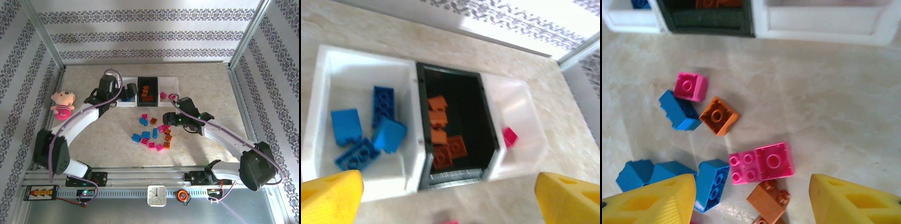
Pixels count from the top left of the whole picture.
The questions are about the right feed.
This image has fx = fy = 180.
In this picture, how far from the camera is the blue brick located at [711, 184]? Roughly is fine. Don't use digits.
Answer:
seven inches
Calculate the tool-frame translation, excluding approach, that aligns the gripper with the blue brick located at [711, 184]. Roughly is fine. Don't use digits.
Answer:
left: two inches, then down: three inches
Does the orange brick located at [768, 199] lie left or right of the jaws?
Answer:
right
